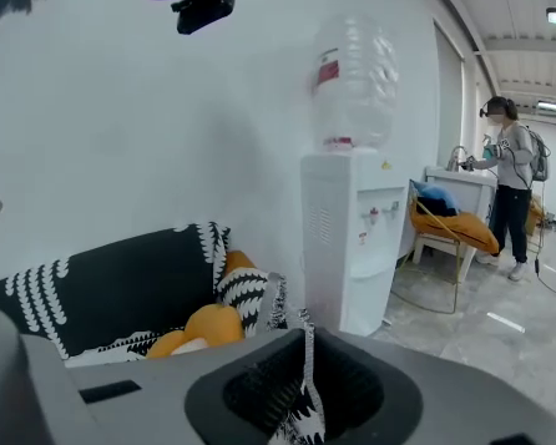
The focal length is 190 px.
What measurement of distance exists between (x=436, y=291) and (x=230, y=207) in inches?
57.79

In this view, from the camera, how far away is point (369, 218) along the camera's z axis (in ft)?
1.842

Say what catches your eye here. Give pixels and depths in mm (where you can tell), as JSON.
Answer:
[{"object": "orange chair", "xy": [453, 227], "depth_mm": 725}, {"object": "person", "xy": [514, 193]}, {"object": "water dispenser", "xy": [350, 243]}, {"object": "orange flower pillow", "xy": [210, 327], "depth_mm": 384}, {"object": "black-and-white sofa", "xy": [105, 288]}]

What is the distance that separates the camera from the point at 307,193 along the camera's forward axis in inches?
28.71

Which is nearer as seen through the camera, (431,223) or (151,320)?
(151,320)

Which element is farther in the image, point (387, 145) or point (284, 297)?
point (387, 145)

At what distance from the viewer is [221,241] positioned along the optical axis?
1.973ft

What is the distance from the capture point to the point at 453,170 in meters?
1.369

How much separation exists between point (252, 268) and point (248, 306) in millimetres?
158

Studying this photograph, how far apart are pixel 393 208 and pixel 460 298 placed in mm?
1084

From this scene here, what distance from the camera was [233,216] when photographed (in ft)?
2.223

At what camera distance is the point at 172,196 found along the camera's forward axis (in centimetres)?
57.4

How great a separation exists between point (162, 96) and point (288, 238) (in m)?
0.676

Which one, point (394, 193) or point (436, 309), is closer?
point (394, 193)

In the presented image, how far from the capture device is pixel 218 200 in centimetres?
64.1

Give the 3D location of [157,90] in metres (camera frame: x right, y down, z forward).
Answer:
(-0.369, -0.392, 0.472)

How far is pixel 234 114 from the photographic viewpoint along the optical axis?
589mm

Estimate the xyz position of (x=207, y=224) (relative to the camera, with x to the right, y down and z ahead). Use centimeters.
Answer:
(-22.9, 0.7, 61.1)
